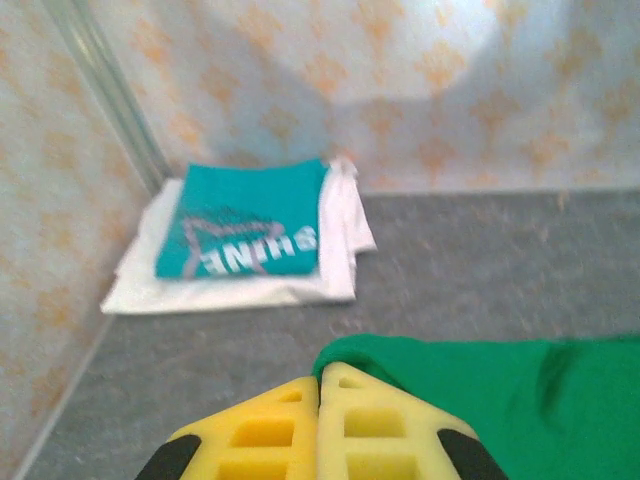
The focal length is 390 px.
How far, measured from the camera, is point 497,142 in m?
0.526

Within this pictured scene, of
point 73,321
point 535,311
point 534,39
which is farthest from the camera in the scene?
point 73,321

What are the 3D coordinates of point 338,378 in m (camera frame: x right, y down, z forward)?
(0.005, 0.030, 0.085)

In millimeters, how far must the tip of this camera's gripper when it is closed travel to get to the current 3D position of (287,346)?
330

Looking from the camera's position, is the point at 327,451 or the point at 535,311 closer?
the point at 327,451

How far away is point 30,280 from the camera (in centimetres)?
43.1

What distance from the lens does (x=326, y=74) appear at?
496mm

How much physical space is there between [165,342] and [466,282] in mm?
343

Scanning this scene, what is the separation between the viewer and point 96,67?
50.3 cm

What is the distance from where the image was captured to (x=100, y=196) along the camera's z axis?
1.754ft

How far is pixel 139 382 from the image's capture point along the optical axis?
0.410 meters

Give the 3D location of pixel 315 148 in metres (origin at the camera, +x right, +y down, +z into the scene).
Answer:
(0.001, -0.135, 0.575)

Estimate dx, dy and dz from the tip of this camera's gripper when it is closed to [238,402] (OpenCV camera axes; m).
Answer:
(-0.075, 0.122, 0.285)

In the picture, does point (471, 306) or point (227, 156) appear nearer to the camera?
point (471, 306)

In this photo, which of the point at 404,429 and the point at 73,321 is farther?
the point at 73,321

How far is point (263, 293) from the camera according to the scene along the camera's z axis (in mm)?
448

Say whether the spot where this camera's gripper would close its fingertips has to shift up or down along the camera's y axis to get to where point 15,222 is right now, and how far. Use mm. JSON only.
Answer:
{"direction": "up", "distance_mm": 54}

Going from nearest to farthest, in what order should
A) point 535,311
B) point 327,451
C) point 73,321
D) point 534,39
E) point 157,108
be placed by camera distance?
point 327,451 → point 535,311 → point 534,39 → point 73,321 → point 157,108

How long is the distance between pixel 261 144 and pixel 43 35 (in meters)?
0.284

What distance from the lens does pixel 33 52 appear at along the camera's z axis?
0.435m

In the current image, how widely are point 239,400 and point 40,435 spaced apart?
202mm

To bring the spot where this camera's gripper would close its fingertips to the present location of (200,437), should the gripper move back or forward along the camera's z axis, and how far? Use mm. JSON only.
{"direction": "back", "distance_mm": 30}

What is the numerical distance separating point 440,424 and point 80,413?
444 mm

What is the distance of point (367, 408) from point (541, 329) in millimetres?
382

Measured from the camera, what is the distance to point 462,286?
0.433 metres

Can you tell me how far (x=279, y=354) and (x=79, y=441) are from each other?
207 millimetres

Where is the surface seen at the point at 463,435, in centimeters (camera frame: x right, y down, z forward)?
(2.4, 3.1, 6.2)
